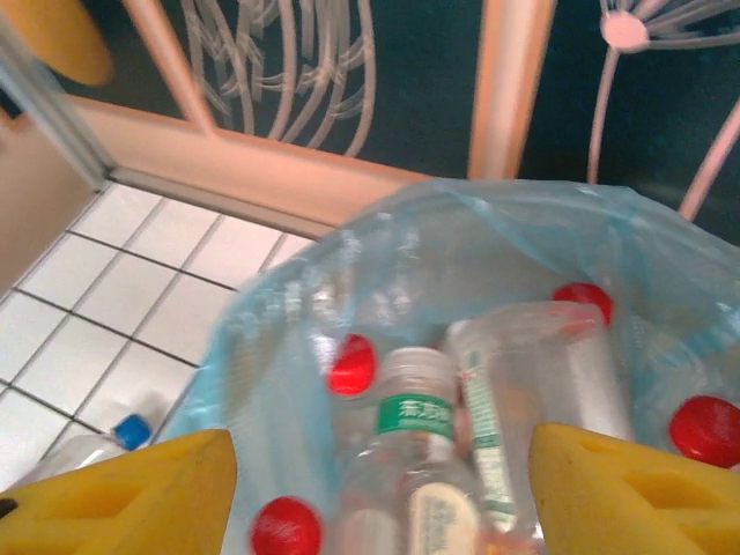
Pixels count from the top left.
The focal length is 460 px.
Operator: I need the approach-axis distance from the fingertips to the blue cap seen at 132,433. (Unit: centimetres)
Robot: 25.2 cm.
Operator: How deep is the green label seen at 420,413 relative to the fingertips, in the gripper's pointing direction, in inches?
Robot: 3.9 in.
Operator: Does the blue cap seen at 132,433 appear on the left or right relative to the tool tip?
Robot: Left.
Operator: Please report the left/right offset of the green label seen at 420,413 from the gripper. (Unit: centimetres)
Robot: Right 2.2 cm.
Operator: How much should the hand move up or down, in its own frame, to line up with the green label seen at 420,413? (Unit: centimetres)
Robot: Down 8.0 cm.
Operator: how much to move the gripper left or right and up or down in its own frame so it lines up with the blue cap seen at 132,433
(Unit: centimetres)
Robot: Left 22.8 cm; down 24.7 cm.
